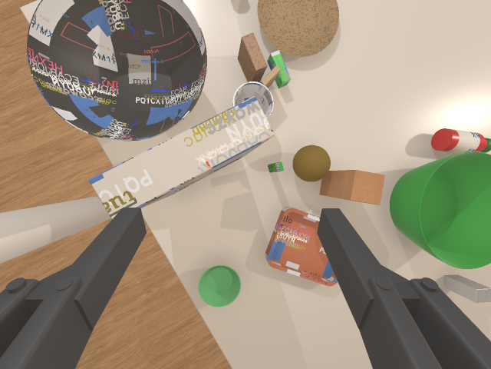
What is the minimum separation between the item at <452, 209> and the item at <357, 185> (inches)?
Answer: 3.2
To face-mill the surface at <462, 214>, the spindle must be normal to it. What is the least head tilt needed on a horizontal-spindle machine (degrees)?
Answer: 17
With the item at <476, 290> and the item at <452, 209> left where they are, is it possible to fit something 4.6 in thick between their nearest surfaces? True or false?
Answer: false
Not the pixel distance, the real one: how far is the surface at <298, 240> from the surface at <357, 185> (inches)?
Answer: 6.3
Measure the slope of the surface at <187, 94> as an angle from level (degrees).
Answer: 50
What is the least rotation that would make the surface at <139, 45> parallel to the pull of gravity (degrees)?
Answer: 48
